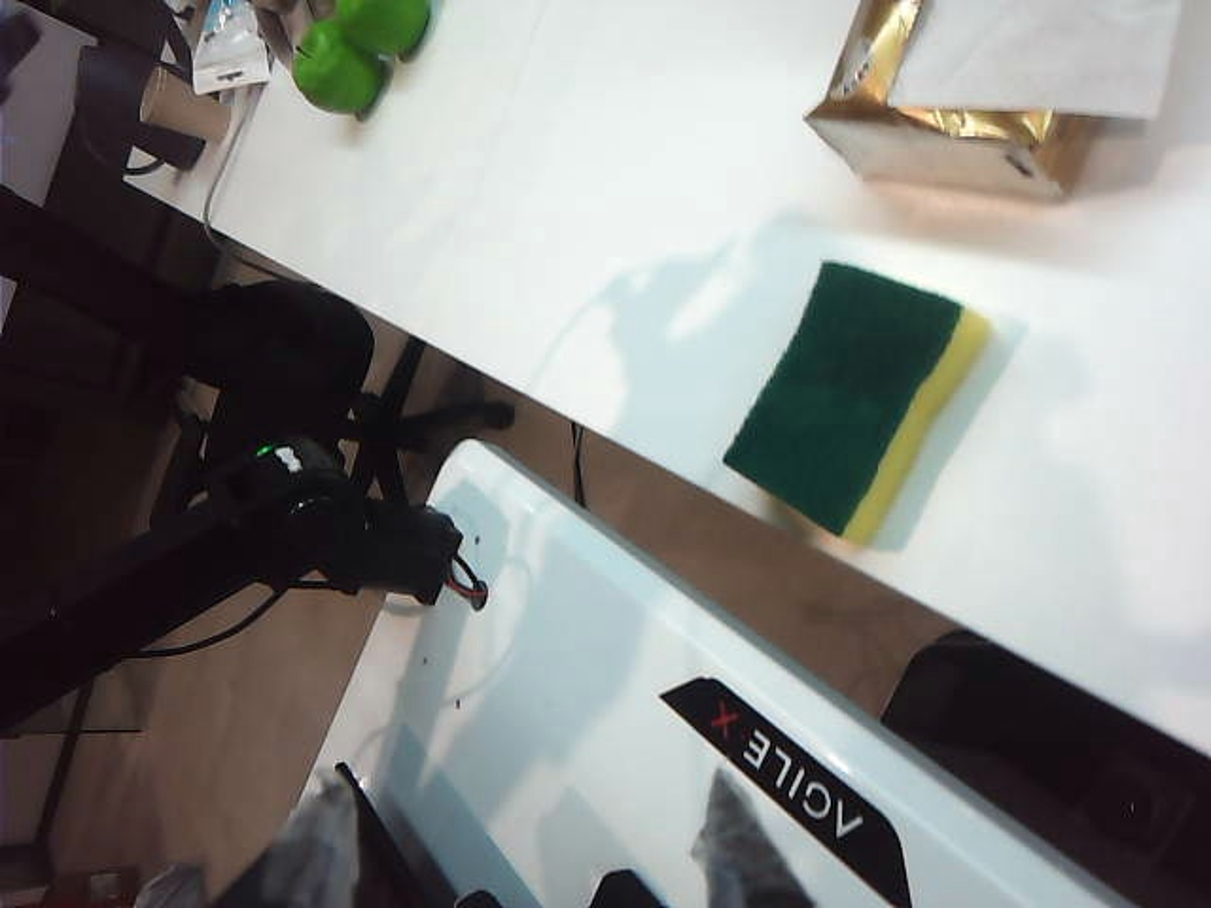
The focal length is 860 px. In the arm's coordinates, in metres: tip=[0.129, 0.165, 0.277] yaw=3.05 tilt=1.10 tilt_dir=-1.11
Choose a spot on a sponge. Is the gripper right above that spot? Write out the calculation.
Sponge: at (880, 350)
Spot straight below the gripper: (1197, 765)
Offset right in the image ≈ -0.078 m
Offset up in the image ≈ 0.154 m
Image right, in the arm's axes = (cos(yaw), sin(yaw)) = (cos(3.05), sin(3.05)) = (-0.996, 0.091)
Image up, in the arm's axes = (-sin(yaw), cos(yaw)) = (-0.091, -0.996)
Move = offset right · image right + offset up · image up = -0.078 · (-0.996, 0.091) + 0.154 · (-0.091, -0.996) = (0.064, -0.160) m
Target = tip + move = (0.129, 0.165) + (0.064, -0.160) = (0.193, 0.005) m
Length of the move = √(0.064² + (-0.160)²) = 0.172 m
Lined up (within 0.02 m)? 0.172 ≥ 0.02, so no
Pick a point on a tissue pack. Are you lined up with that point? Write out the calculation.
Tissue pack: at (1018, 152)
Spot straight below the gripper: (1197, 765)
Offset right in the image ≈ -0.012 m
Offset up in the image ≈ 0.205 m
Image right, in the arm's axes = (cos(yaw), sin(yaw)) = (cos(3.05), sin(3.05)) = (-0.996, 0.091)
Image up, in the arm's axes = (-sin(yaw), cos(yaw)) = (-0.091, -0.996)
Move = offset right · image right + offset up · image up = -0.012 · (-0.996, 0.091) + 0.205 · (-0.091, -0.996) = (-0.007, -0.205) m
Target = tip + move = (0.129, 0.165) + (-0.007, -0.205) = (0.122, -0.040) m
Length of the move = √((-0.007)² + (-0.205)²) = 0.205 m
Lined up (within 0.02 m)? 0.205 ≥ 0.02, so no
